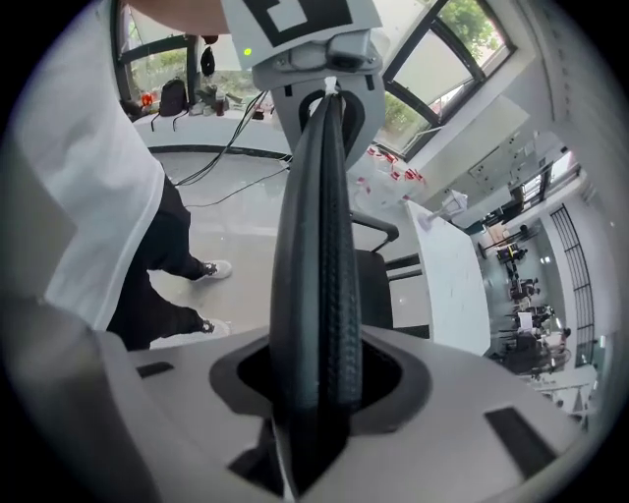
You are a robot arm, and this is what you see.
Which is farther from the spot the photo was taken from, point (191,285) or point (427,229)?
Point (191,285).
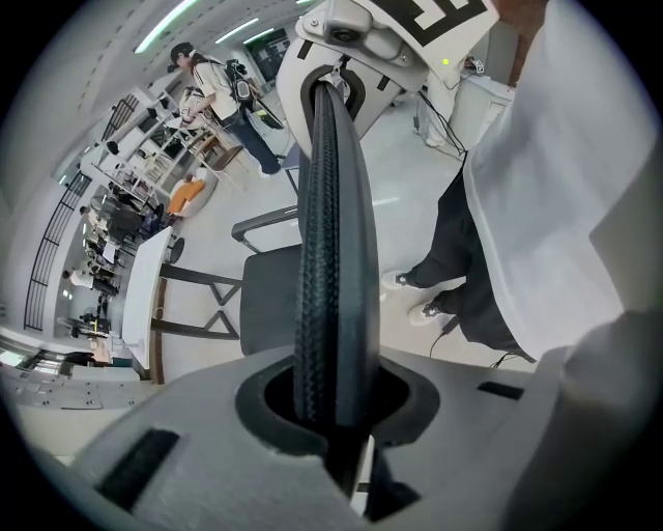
Which is farther from the spot the photo was taken from, point (398,238) or point (212,154)?
Point (212,154).
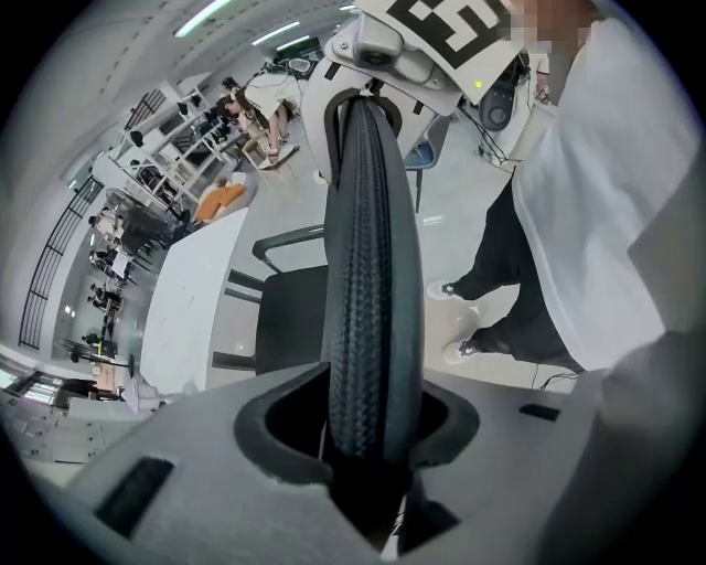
Which is farther from the spot the photo was taken from, point (428,161) or point (436,168)?
Point (436,168).
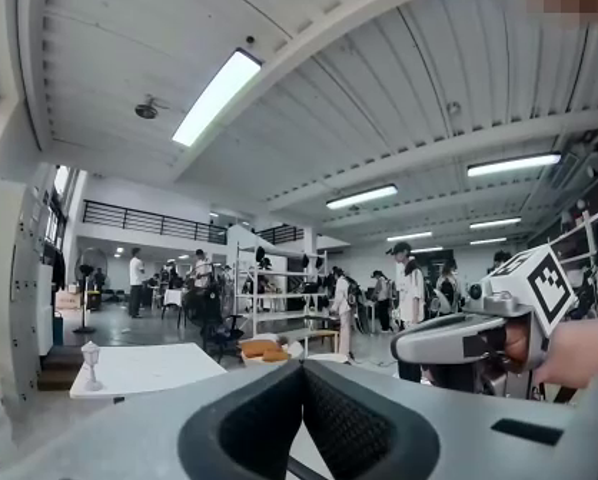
Which is farther from the spot the photo was taken from, point (481,207) or point (293,154)?
Point (481,207).
